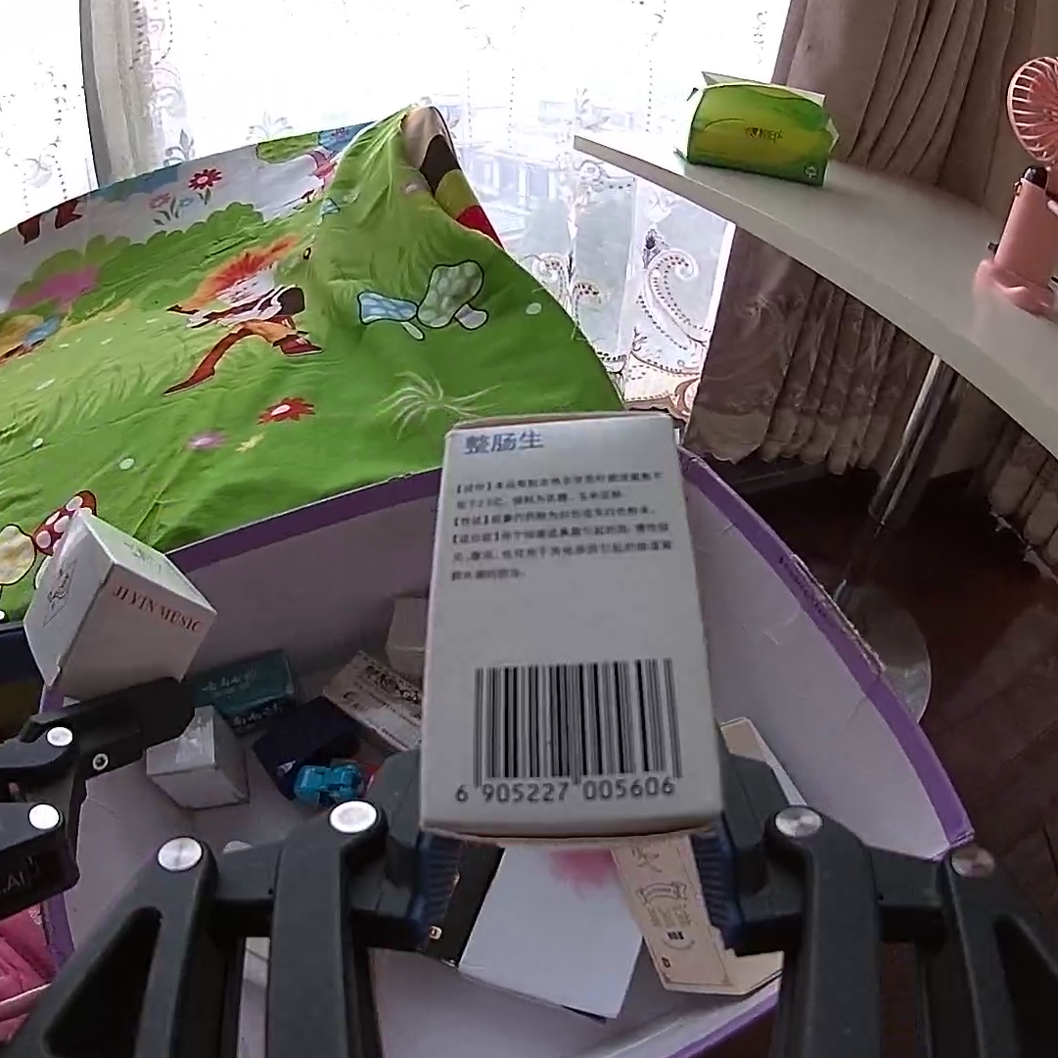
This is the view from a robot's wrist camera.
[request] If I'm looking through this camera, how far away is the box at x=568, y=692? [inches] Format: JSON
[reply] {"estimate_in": 3.0}
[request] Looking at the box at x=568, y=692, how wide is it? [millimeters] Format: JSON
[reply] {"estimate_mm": 38}
